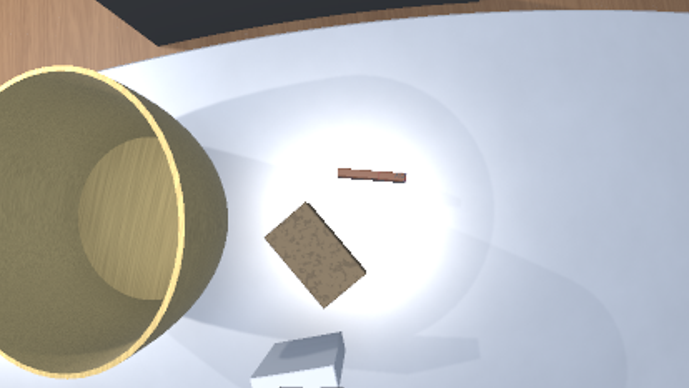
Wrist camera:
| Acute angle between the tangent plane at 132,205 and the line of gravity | 90° |
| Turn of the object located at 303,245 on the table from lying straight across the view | 50° |
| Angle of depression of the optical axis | 87° |
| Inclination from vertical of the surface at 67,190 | 16° |
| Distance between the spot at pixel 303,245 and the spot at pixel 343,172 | 0.060 m |
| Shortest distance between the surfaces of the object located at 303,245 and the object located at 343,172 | 0.029 m |
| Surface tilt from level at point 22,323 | 88° |
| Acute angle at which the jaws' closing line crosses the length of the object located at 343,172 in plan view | 4° |
